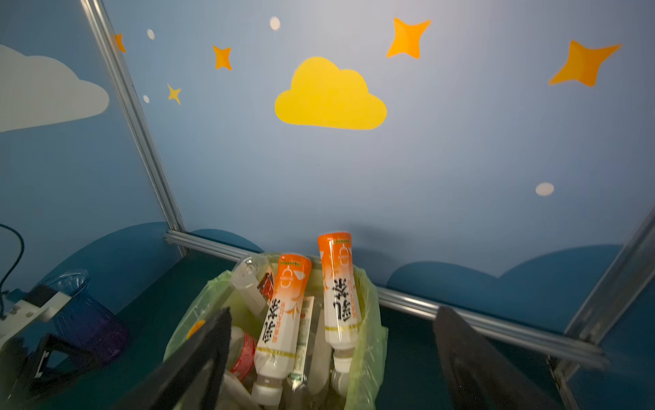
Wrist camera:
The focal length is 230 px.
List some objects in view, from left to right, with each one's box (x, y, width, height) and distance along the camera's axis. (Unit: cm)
- trash bin: [164, 253, 224, 157]; 26.6 cm
- clear plastic bottle: [225, 326, 32, 65]; 32.5 cm
- clear plastic bottle: [231, 254, 44, 63]; 37.1 cm
- orange and white bottle: [251, 254, 61, 154]; 31.9 cm
- clear plastic bottle: [283, 296, 49, 114]; 32.5 cm
- orange and white bottle: [318, 232, 44, 141]; 33.8 cm

